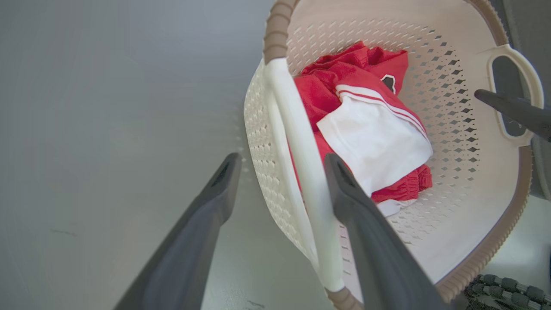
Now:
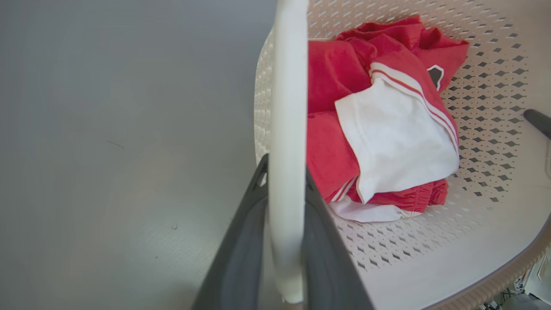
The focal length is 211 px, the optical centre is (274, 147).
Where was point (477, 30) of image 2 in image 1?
[409, 40]
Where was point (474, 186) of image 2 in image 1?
[452, 163]
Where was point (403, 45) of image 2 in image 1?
[356, 66]
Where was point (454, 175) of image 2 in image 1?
[433, 159]
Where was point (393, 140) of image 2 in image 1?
[371, 141]
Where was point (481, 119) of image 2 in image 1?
[437, 106]
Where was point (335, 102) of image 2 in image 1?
[317, 123]
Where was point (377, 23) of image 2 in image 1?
[330, 54]
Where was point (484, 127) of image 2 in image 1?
[443, 113]
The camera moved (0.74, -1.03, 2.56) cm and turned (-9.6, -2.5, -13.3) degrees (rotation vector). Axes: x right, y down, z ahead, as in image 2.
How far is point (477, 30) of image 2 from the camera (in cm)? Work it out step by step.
Match in image 1: (409, 40)
Lens distortion: too large to triangulate
Estimated depth: about 17.6 cm
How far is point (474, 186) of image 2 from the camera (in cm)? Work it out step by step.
Match in image 1: (452, 163)
Lens distortion: too large to triangulate
Estimated depth: about 21.0 cm
